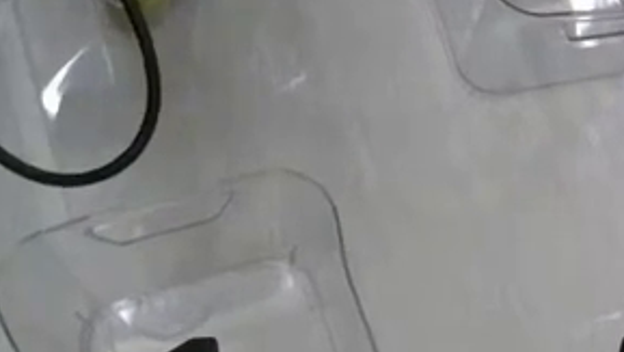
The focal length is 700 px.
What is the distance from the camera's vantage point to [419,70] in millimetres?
531

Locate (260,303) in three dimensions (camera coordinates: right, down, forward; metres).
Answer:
(-0.033, 0.082, 0.449)

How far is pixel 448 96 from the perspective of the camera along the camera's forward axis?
1.712ft

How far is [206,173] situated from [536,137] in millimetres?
238

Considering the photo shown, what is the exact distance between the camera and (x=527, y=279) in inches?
18.19

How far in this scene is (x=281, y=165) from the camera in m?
0.49

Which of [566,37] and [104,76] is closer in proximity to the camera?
[566,37]

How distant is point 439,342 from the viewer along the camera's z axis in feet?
1.45

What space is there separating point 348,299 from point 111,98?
21.7 centimetres

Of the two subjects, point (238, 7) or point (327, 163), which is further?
point (238, 7)

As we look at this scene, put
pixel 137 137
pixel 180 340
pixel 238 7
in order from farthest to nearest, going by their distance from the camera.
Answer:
pixel 238 7
pixel 137 137
pixel 180 340

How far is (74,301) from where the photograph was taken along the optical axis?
0.44m

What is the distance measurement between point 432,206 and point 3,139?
0.29 meters

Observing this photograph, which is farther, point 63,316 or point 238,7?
point 238,7

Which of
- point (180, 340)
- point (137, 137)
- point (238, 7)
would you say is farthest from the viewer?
point (238, 7)

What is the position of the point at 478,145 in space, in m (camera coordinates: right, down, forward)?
(0.120, -0.021, 0.505)

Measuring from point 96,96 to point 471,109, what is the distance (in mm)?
266

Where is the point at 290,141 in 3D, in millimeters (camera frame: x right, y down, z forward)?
(-14, -23, 500)

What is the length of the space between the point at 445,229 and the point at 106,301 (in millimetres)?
225

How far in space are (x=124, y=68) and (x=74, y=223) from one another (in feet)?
0.64

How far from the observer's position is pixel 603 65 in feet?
1.69

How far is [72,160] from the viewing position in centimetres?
48.7

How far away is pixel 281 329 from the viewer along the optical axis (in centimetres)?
44.1
